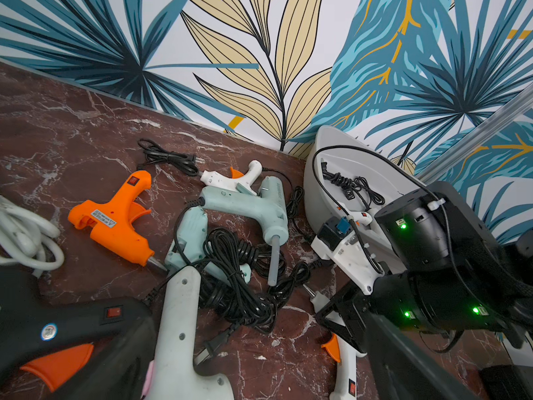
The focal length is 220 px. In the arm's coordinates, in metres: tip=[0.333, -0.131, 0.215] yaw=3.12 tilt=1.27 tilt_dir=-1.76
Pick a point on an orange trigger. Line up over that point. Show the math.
Orange trigger: at (58, 365)
Spot straight below the gripper: (172, 379)
Error right in the image ≈ -0.091 m
Error up in the image ≈ 0.006 m
Image right, in the arm's axes = (cos(yaw), sin(yaw)) = (cos(3.12), sin(3.12)) = (-1.000, 0.022)
Image up, in the arm's axes = (-sin(yaw), cos(yaw)) = (-0.022, -1.000)
Move = error right * image right + error up * image up = -0.091 * (-1.000, 0.022) + 0.006 * (-0.022, -1.000) = (0.091, -0.008) m
Goal = tip + move = (0.333, -0.131) + (0.091, -0.008) = (0.424, -0.139) m
Distance to move = sqrt(0.091^2 + (-0.008)^2) = 0.091 m
Lined up already (within 0.02 m)? 0.091 >= 0.02, so no
